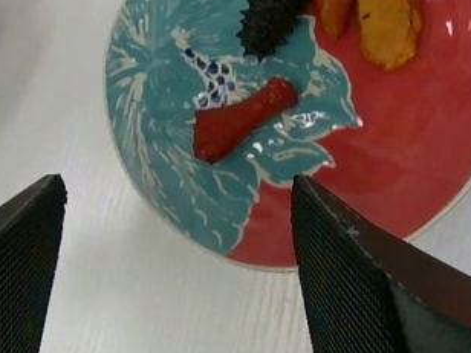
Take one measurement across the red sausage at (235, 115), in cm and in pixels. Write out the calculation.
Physical size: about 6.1 cm
Opposite edges: (192, 148), (284, 79)
Size in the image = sqrt((284 - 192)^2 + (148 - 79)^2) = 115 px
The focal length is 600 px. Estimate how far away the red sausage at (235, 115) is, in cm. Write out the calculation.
Distance = focal length * physical size / size in the image = 600 * 6.1 / 115 = 31.8 cm
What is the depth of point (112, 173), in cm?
36.7
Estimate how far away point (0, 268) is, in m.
0.097
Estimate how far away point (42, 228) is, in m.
0.125
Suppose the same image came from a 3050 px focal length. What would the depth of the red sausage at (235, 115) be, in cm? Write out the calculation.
Distance = focal length * physical size / size in the image = 3050 * 6.1 / 115 = 161.8 cm
